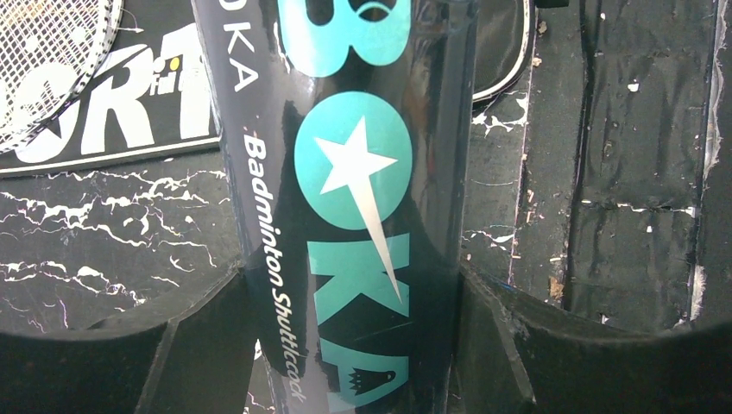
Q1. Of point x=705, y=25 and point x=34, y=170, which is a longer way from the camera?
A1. Point x=34, y=170

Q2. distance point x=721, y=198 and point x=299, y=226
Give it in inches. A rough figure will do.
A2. 10 in

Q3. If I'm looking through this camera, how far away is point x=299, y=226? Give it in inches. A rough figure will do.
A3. 3 in

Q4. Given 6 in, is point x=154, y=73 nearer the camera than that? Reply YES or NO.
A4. NO

